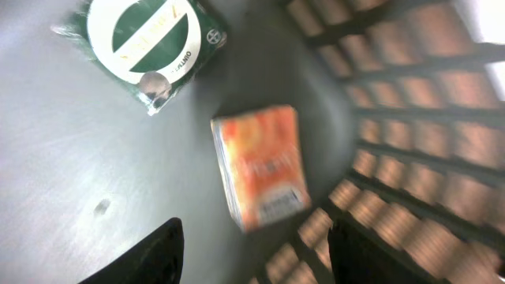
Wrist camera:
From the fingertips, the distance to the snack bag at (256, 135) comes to 0.085 m.
